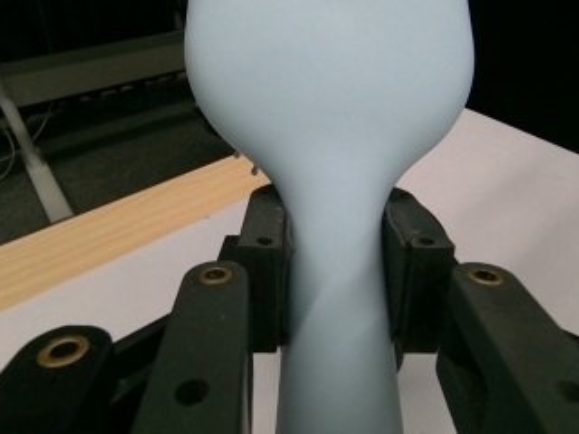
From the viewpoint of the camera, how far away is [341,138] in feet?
0.29

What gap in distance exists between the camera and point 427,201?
379mm

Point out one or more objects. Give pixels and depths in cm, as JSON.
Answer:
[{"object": "light blue hairbrush", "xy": [328, 136], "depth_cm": 8.8}]

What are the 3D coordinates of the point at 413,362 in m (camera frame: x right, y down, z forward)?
(0.081, 0.096, 0.254)

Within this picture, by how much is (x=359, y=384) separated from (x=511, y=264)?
0.981 feet

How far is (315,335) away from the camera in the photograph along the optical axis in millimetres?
82

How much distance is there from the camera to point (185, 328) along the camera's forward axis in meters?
0.06

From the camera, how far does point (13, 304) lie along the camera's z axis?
1.018 feet

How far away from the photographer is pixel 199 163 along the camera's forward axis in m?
1.57

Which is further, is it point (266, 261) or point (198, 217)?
point (198, 217)

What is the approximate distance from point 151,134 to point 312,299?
178.1 centimetres

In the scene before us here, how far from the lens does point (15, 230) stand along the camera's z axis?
49.65 inches

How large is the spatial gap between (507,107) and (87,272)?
718 millimetres

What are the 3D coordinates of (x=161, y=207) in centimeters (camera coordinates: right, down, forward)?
(-12.8, -1.0, 40.1)

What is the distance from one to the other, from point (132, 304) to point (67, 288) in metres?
0.05

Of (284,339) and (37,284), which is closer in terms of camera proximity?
(284,339)

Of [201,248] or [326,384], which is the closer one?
[326,384]

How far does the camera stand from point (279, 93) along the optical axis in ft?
0.29
